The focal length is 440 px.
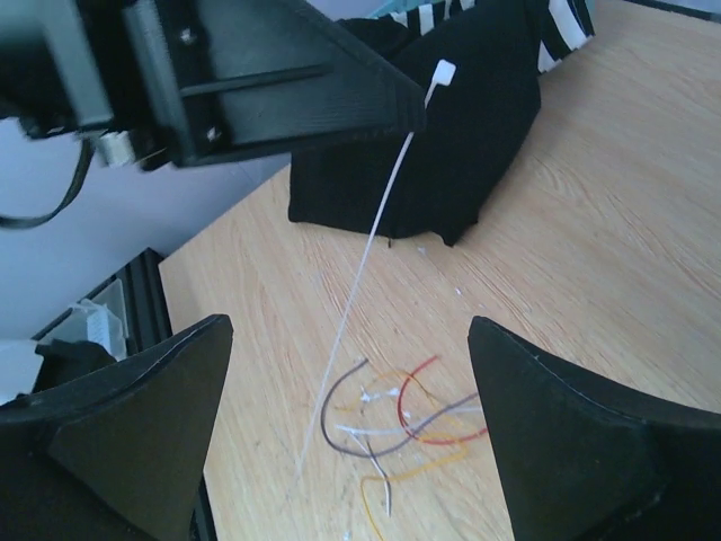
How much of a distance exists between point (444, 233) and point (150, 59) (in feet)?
1.116

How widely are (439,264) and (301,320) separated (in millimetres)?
165

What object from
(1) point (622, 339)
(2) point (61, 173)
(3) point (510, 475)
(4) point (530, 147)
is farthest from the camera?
(2) point (61, 173)

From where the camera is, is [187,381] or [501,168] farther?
[501,168]

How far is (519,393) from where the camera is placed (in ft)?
0.342

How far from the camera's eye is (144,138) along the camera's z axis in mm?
138

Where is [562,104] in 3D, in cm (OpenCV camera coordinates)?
(22.4, -18.9, 49.2)

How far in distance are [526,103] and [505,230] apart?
0.135 m

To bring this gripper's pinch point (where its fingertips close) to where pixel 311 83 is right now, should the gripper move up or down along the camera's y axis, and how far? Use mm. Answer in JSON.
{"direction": "up", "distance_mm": 80}

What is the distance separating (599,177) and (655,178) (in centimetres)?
4.6

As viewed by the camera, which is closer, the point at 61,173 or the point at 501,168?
the point at 501,168

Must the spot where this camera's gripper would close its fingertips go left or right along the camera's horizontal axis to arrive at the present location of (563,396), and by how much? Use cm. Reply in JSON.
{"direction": "right", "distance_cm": 4.3}

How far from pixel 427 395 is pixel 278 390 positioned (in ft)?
0.527

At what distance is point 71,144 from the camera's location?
568 millimetres

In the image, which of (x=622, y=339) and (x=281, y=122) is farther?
(x=622, y=339)

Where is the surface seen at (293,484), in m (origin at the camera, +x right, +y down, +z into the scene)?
(-0.063, 0.189, 0.395)

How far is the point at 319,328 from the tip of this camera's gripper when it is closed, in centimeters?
33.2

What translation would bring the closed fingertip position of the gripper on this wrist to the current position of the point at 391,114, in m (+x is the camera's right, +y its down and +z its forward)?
(0.015, -0.072, 0.001)

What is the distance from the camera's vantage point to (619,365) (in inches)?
13.08

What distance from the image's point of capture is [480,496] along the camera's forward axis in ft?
1.070

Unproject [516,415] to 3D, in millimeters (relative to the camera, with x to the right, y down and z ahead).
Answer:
(37, 34, 106)

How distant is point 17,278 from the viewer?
65.5 cm

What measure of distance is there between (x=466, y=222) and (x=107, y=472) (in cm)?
39.9

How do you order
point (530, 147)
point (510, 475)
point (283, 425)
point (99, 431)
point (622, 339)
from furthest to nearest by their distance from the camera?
point (530, 147) → point (283, 425) → point (622, 339) → point (510, 475) → point (99, 431)

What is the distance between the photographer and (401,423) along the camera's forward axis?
1.248 ft

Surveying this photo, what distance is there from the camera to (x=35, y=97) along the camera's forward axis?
143 millimetres

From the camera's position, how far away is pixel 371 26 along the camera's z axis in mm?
527
